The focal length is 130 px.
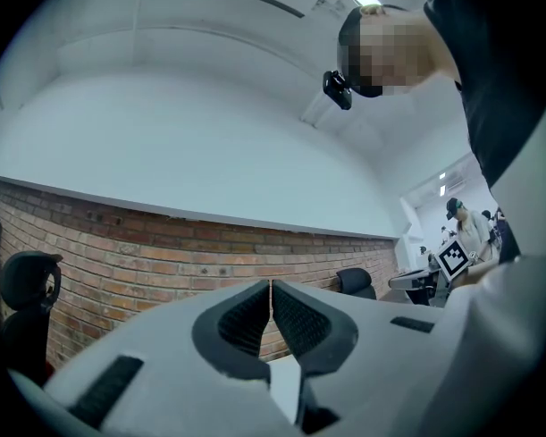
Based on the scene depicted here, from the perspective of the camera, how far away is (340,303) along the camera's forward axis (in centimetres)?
7.4

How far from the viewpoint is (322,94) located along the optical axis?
119.4 centimetres

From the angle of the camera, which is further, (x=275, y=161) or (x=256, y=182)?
(x=275, y=161)

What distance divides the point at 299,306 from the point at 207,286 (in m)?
0.605

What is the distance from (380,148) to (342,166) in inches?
68.12

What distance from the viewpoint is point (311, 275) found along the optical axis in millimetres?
827

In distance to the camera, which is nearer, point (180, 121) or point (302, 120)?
point (180, 121)

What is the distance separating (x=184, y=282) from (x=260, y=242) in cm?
42.8

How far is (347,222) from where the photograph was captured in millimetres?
1008

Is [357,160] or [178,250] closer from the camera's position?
[178,250]

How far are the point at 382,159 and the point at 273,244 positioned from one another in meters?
2.865

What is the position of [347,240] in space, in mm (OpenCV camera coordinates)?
(685, 208, 1156)

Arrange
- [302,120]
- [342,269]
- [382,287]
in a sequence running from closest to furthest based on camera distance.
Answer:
1. [342,269]
2. [382,287]
3. [302,120]

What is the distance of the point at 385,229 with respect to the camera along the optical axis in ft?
4.747

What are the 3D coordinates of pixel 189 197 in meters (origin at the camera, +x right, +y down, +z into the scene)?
(-0.352, -0.086, 0.507)

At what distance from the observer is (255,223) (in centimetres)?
67.5

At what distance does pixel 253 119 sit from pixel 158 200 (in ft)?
3.117

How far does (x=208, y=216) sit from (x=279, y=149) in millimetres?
706

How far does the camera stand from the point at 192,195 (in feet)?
1.702

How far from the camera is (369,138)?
1.930 metres

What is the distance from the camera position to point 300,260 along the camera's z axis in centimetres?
83.1

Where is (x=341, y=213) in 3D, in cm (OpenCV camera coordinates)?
(54.8, -4.1, 101.3)

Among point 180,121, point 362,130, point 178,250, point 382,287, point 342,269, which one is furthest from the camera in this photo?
point 362,130
